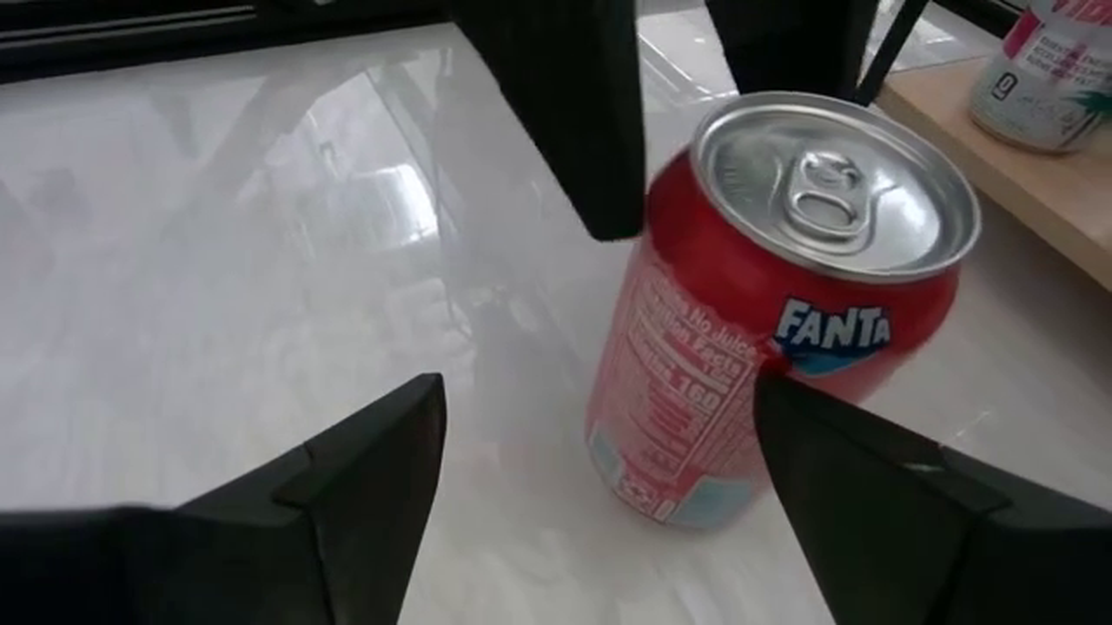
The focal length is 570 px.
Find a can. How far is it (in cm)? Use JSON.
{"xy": [812, 214], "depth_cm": 10.5}
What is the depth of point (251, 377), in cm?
20.9
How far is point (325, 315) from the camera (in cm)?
22.9
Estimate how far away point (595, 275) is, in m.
0.262
